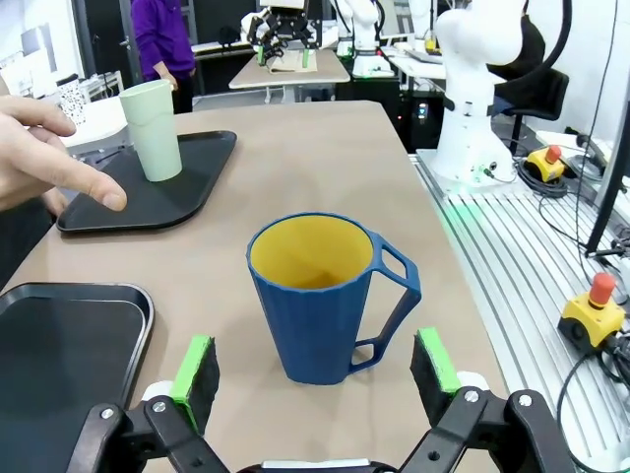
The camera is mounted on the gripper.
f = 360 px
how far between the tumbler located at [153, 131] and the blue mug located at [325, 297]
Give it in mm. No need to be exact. 459 mm or so.
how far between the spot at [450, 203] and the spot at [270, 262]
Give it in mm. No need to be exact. 605 mm or so.
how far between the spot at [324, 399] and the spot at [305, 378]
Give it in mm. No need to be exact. 22 mm or so.
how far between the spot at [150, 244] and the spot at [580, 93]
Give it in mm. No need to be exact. 3081 mm or so.
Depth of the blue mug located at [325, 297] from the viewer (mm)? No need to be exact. I'd estimate 186 mm.
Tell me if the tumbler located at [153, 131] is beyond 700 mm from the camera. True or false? False
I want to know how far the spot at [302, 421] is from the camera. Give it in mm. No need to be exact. 238 mm, roughly.
